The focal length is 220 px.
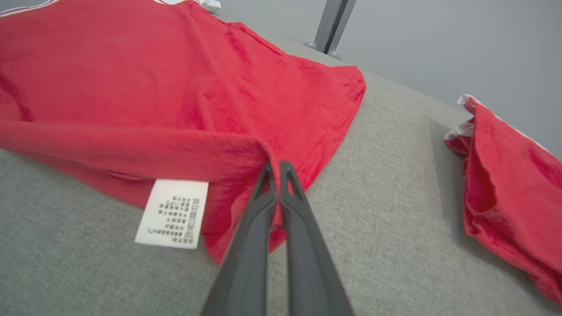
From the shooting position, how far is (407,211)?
0.172 m

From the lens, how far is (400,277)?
14.2 cm

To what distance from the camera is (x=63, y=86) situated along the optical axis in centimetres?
17.2

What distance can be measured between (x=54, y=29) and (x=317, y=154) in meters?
0.302

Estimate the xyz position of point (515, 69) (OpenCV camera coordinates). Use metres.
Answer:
(0.525, -0.193, 0.447)

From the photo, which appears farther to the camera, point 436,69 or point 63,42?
point 436,69

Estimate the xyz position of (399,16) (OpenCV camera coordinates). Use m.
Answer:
(0.271, -0.316, 0.473)

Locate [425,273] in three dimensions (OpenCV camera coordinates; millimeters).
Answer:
(102, 82, 147)

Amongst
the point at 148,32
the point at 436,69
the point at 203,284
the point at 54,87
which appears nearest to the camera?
the point at 203,284

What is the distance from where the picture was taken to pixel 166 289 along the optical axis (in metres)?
0.117

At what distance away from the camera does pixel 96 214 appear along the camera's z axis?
0.130 m

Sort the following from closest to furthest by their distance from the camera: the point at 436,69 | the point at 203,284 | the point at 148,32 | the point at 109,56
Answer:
the point at 203,284, the point at 109,56, the point at 148,32, the point at 436,69

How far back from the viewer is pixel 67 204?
0.427 ft

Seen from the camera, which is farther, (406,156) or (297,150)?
(406,156)

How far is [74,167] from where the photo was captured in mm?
137

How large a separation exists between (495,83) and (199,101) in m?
0.662

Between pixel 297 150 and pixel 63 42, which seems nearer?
pixel 297 150

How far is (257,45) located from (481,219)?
280 mm

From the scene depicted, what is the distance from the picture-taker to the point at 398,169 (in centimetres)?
19.7

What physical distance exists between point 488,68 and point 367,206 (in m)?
0.562

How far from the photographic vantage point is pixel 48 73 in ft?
0.579

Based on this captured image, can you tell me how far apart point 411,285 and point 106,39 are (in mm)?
350

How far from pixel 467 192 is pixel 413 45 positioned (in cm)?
47.3
